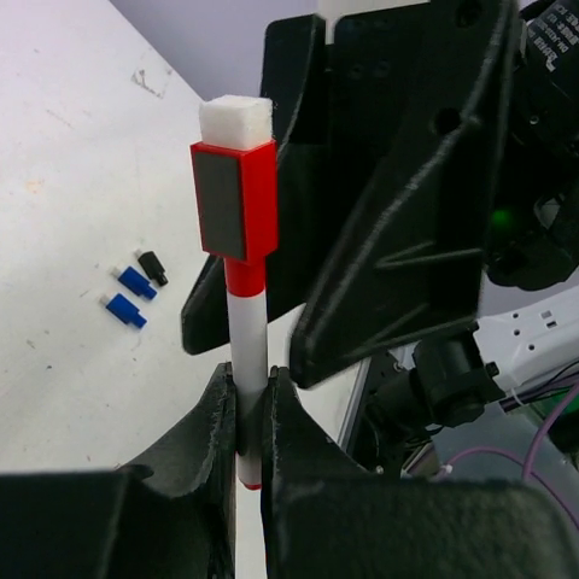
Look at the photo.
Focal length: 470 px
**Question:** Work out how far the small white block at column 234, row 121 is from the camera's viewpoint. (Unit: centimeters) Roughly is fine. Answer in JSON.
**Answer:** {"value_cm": 9}

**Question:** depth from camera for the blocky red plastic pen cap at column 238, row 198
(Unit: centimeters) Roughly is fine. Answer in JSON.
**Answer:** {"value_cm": 9}

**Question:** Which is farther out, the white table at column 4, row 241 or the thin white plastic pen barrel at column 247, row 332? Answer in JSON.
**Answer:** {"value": "white table"}

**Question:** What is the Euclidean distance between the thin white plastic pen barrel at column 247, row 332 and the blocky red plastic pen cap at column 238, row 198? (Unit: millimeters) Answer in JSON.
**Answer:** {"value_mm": 34}

